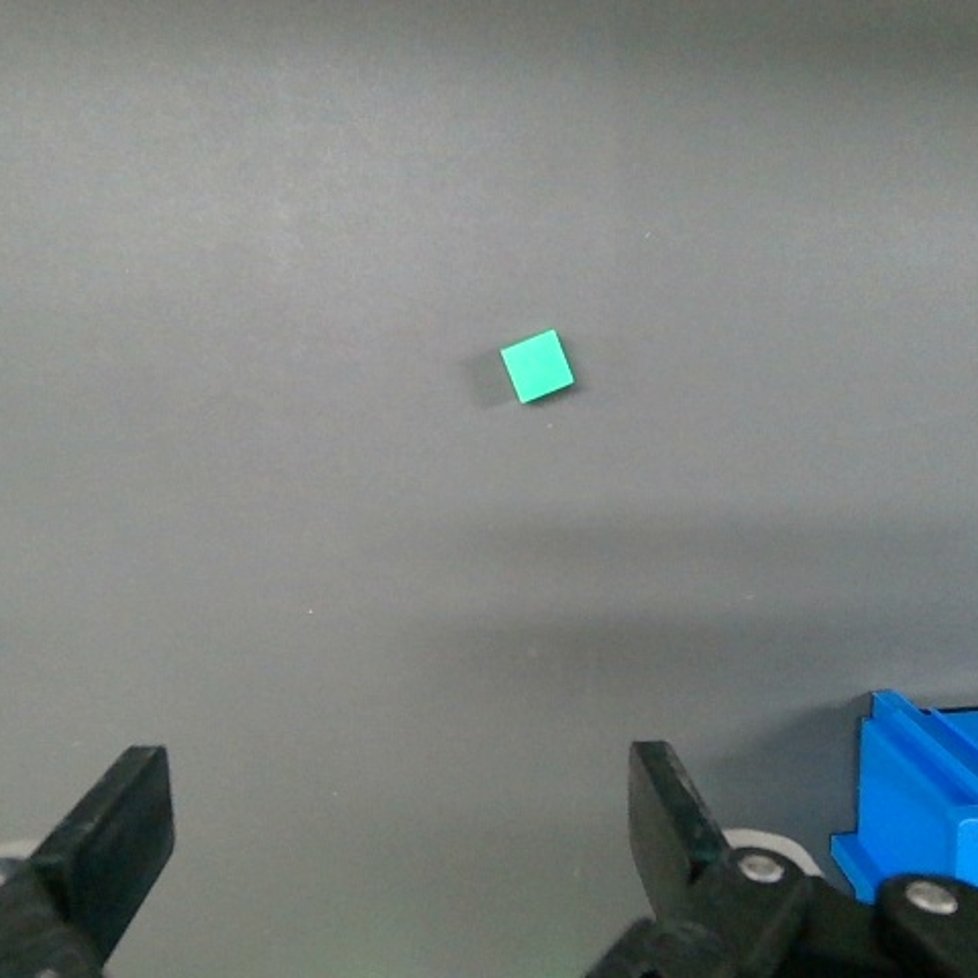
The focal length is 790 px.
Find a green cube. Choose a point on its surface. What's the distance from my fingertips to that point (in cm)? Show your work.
Where the fingertips would meet: at (403, 796), depth ≈ 16.4 cm
Green cube: at (538, 367), depth ≈ 50.8 cm
Forward = object depth - fingertip depth = 50.8 - 16.4 = 34.4 cm
Right of the fingertips ≈ 6.6 cm
Down from the fingertips ≈ -14.6 cm
Distance = √(forward² + right² + down²) = √(34.4² + 6.6² + (-14.6)²) = 37.9 cm
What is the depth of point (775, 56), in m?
0.482
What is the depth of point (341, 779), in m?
0.583
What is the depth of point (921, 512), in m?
0.538
